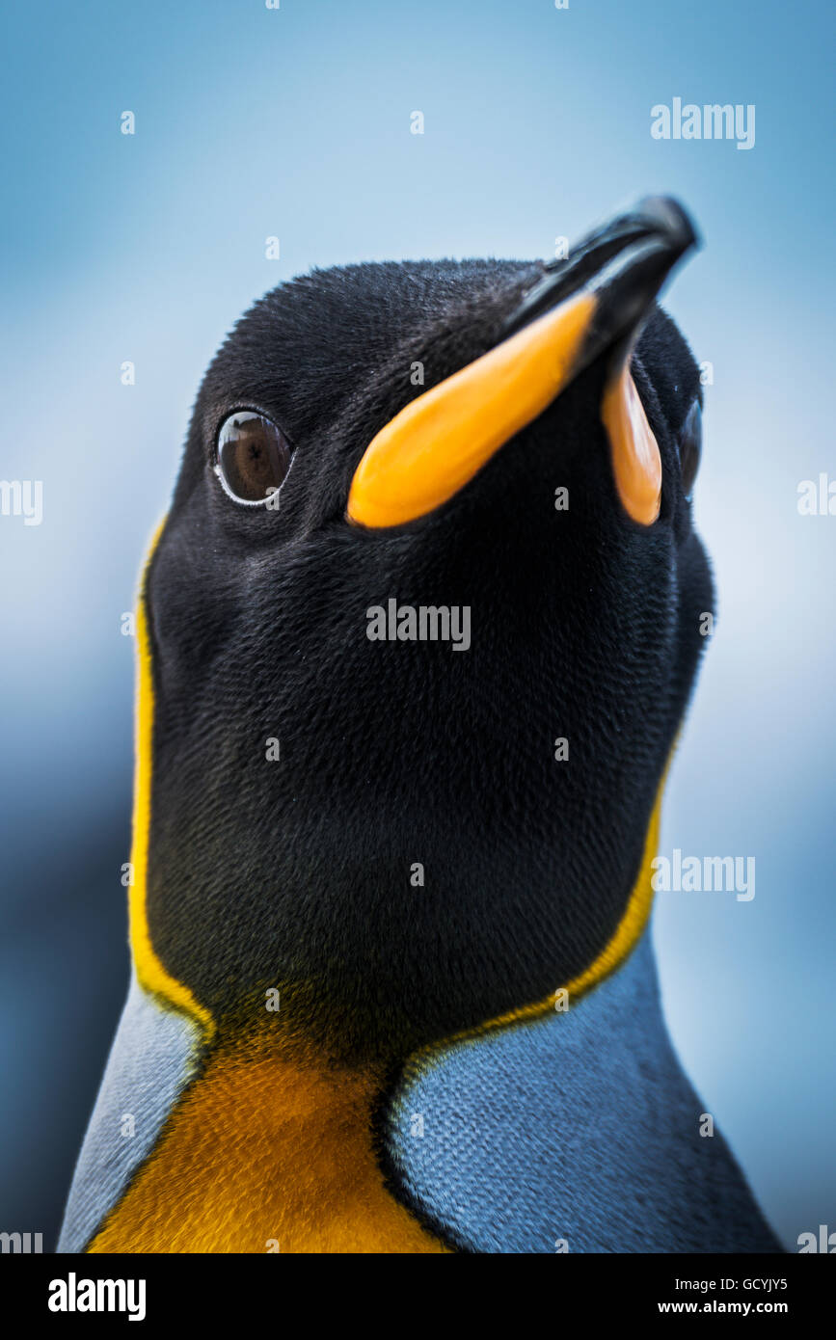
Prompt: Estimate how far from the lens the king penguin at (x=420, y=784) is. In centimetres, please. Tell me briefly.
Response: From the viewpoint of this photo, the king penguin at (x=420, y=784) is 32.2 cm away.

